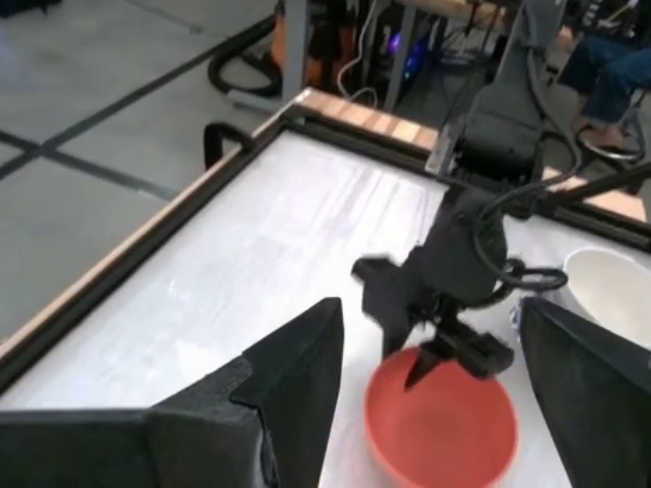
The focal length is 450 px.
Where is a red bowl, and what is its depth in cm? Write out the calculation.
Pixel: (443, 438)
Endpoints: (365, 418), (515, 418)
Span in pixels = 515 - 365 = 150 px
Real span ≈ 15.1 cm
Distance = focal length × real span / span in pixels = 450 × 15.1 / 150 = 45.3 cm
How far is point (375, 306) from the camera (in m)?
0.423
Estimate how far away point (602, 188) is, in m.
0.805
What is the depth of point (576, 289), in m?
0.596
